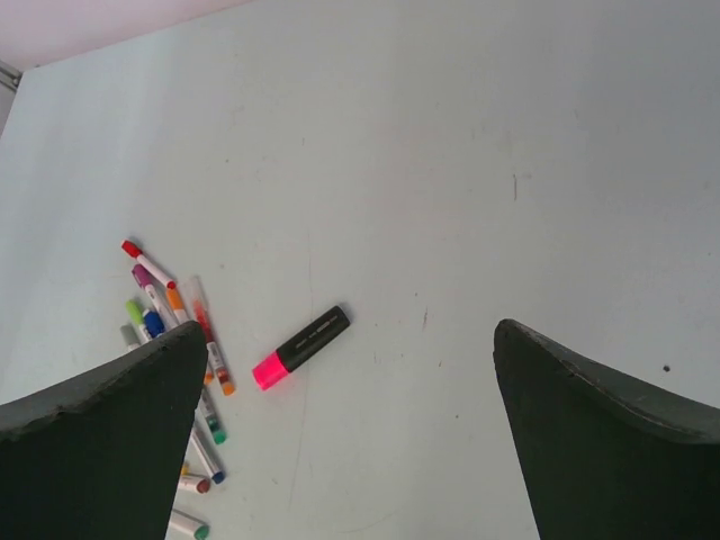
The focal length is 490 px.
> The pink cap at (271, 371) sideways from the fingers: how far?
Looks like 73 millimetres left.
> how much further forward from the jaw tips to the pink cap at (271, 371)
Roughly 134 millimetres ahead of the tips.
